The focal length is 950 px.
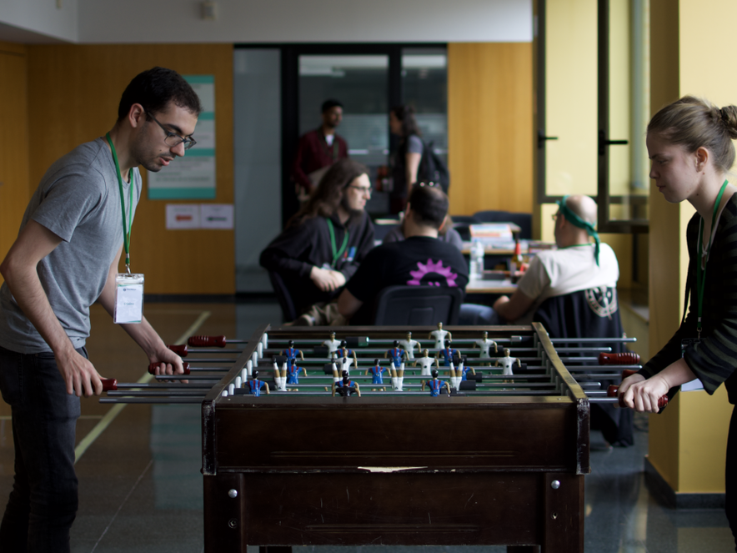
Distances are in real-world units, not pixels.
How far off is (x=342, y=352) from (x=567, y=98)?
4363 millimetres

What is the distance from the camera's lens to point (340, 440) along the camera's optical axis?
6.52ft

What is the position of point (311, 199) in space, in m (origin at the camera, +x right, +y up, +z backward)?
(-0.29, 0.39, -4.84)

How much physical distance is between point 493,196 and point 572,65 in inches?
117

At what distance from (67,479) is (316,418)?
2.59 ft

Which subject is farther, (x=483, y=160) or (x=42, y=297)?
(x=483, y=160)

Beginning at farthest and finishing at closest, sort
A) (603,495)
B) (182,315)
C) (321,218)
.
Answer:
(182,315), (321,218), (603,495)

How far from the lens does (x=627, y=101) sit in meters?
5.35

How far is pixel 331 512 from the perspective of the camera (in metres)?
2.02

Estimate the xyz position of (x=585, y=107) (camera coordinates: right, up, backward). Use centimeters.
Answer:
(152, 118, -657)

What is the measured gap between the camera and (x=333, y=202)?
4.76 m

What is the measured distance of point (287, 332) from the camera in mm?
2822

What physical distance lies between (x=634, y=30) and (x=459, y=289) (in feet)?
7.66

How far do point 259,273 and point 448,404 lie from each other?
7664 millimetres

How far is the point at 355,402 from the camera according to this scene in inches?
78.9

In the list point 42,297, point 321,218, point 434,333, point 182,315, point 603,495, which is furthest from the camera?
point 182,315

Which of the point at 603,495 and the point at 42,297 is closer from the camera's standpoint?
the point at 42,297

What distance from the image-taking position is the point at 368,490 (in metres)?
2.01

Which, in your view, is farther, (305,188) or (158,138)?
(305,188)

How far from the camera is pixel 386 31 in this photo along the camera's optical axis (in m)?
9.06

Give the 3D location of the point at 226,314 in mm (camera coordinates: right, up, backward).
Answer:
(-1267, -344, -8546)

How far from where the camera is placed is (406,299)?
3.80 metres

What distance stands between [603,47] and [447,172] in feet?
12.1
